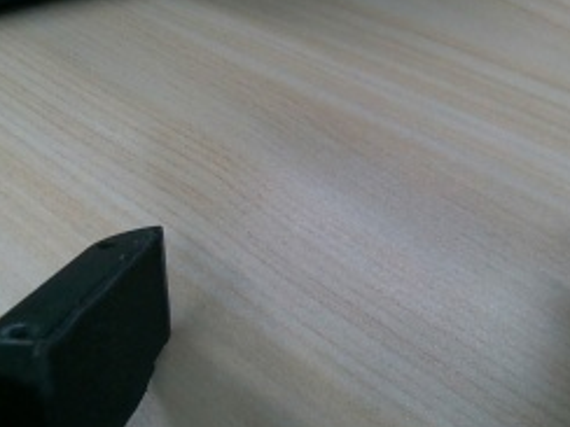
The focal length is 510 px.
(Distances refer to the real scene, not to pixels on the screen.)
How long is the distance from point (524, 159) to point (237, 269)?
0.237ft

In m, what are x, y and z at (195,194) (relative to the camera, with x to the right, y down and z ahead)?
(-0.020, -0.004, 0.120)

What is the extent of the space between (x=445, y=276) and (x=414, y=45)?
6.7cm

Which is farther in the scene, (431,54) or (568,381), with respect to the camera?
(431,54)

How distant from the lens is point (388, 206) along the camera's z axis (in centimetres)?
11.4

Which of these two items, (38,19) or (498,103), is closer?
(498,103)

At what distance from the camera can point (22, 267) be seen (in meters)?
0.115

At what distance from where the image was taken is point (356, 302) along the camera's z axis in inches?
4.11

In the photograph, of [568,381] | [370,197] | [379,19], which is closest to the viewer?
[568,381]

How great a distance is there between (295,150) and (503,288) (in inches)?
2.24

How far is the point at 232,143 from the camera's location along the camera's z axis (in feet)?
0.412

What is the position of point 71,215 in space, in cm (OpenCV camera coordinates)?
(-4.8, 0.1, 12.0)

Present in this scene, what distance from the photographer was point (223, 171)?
122mm

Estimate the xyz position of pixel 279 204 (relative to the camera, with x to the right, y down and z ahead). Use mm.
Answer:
(-1, -2, 117)

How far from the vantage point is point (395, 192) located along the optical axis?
0.116 m

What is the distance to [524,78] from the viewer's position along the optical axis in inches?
5.05

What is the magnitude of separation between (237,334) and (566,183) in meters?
0.082

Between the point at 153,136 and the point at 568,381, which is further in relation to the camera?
the point at 153,136

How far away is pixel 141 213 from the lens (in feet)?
0.389

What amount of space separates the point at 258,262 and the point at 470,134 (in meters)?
0.061

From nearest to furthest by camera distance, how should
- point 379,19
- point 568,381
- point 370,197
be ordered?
point 568,381, point 370,197, point 379,19

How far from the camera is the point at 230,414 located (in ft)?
0.317
